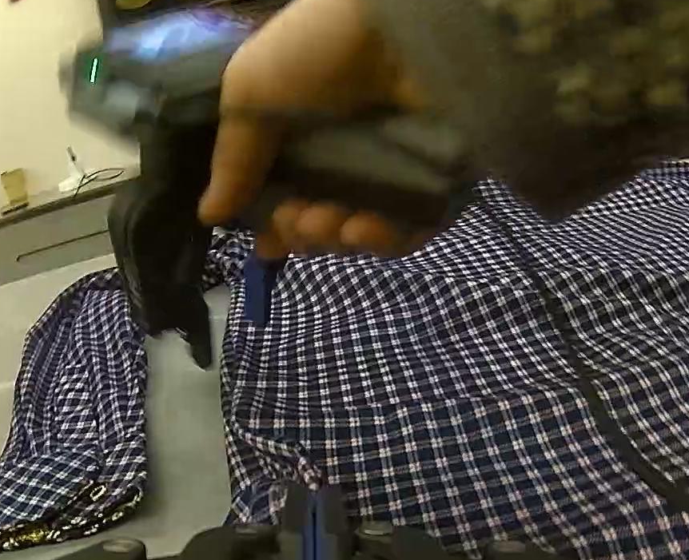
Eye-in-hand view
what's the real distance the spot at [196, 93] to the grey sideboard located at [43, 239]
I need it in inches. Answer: 64.1 inches
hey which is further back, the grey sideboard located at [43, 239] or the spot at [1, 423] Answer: The grey sideboard located at [43, 239]
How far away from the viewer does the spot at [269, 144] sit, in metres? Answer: 0.194 metres
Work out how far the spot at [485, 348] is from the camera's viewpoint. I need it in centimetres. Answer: 34.3 centimetres
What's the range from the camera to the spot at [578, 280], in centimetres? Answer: 38.0 centimetres
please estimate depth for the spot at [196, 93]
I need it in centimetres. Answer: 20.1 centimetres
